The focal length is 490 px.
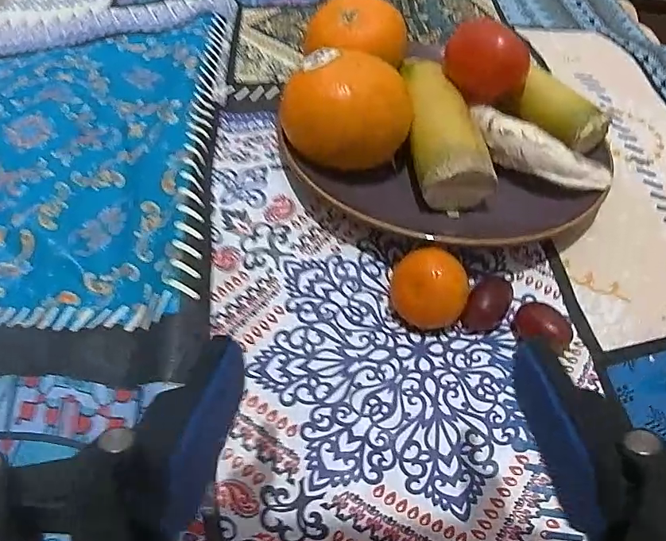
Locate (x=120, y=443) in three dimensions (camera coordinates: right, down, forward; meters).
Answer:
(-0.037, 0.030, 0.075)

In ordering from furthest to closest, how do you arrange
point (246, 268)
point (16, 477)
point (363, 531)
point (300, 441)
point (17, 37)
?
point (17, 37) > point (246, 268) > point (300, 441) > point (363, 531) > point (16, 477)

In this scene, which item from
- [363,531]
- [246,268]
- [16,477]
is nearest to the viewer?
[16,477]

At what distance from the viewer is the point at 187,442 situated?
0.264 ft

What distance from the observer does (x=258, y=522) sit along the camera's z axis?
0.165 meters

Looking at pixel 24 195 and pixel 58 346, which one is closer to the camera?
pixel 58 346

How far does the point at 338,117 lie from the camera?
21.5cm

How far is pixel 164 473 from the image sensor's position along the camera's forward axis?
72 millimetres

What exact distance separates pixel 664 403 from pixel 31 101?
1.342 feet

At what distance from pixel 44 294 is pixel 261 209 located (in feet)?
0.400

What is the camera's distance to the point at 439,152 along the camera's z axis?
217 mm

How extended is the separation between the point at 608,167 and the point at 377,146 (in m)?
0.134

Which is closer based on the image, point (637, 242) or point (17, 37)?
point (637, 242)

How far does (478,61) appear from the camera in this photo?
237 mm

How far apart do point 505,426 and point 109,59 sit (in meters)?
0.356

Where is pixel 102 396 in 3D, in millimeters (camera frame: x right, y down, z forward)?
(-99, 56, 189)

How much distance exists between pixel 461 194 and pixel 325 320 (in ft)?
0.281

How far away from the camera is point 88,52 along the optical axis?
32.6cm

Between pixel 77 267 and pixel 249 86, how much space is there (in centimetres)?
16.6

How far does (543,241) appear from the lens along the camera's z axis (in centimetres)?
23.3

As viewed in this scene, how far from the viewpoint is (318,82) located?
0.215m

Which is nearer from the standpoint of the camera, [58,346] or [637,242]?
[58,346]

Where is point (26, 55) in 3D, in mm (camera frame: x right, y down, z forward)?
(-265, -170, 324)
